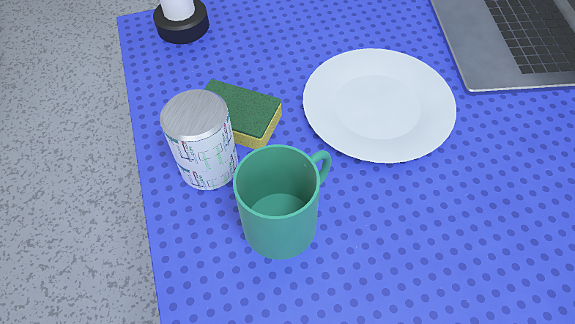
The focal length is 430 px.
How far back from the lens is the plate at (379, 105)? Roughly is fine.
0.61 m
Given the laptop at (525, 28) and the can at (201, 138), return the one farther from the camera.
The laptop
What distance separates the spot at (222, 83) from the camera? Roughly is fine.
0.59 m
